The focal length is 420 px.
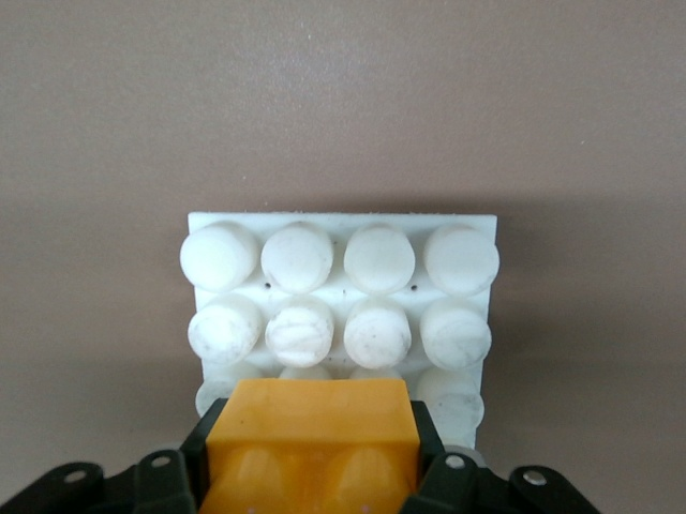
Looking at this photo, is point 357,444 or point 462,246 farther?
point 462,246

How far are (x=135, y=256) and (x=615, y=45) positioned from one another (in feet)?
0.700

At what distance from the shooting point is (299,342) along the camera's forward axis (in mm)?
167

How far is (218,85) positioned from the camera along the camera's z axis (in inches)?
6.47

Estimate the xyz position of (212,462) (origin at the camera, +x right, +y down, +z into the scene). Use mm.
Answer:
(-39, 59, 121)

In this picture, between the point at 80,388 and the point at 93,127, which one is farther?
the point at 80,388

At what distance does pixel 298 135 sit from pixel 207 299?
0.264ft

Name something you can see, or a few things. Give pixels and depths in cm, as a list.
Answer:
- yellow block (311,435): 12.1 cm

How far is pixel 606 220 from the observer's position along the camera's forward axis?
0.172 m

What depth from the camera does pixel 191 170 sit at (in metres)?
0.174

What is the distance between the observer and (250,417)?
0.428 feet

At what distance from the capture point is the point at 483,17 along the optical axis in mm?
154

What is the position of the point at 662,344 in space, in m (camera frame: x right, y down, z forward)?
(0.143, 0.037, 0.185)

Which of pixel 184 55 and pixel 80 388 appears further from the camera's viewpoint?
pixel 80 388

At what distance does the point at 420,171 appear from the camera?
17.0 centimetres

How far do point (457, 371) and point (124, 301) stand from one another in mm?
153

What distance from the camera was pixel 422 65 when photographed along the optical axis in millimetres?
159

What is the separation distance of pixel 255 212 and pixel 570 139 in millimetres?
132
